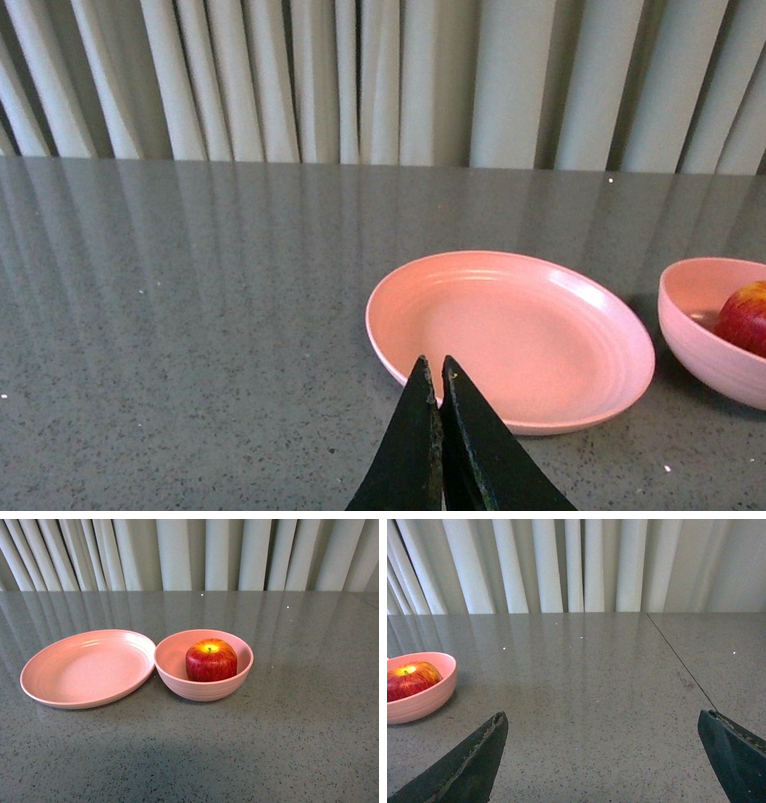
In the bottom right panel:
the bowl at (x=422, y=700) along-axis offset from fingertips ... 15.6 cm
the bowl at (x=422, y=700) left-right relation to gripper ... left
